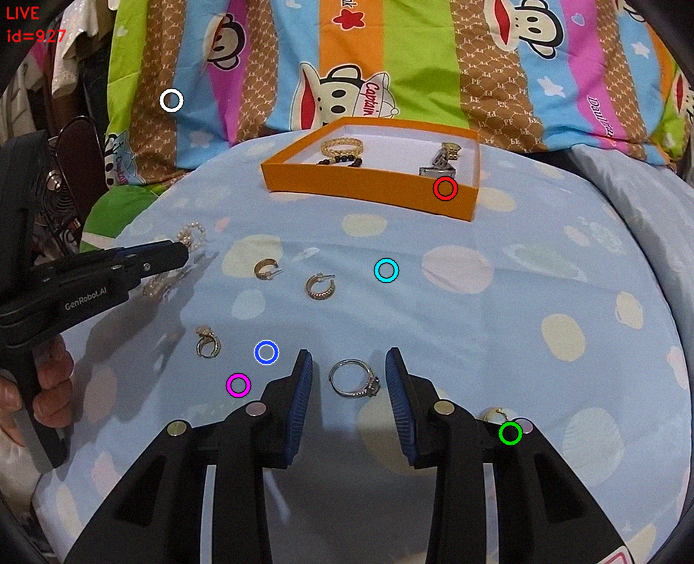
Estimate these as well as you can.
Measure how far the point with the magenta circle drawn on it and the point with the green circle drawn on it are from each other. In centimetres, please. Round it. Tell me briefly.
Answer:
~13 centimeters
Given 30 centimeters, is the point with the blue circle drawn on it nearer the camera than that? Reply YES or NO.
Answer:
YES
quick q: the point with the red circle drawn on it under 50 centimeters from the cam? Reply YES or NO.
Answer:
YES
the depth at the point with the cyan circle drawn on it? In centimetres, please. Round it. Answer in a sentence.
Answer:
The depth is 17 centimeters.
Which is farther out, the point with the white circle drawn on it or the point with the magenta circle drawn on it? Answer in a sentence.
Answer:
Probably the point with the white circle drawn on it.
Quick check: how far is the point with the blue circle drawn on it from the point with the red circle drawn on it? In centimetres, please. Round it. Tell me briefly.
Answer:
Close to 17 centimeters.
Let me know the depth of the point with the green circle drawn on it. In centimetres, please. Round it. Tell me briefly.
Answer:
Maybe 6 centimeters.
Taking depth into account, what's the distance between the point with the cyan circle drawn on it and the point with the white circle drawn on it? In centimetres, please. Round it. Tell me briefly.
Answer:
65 centimeters
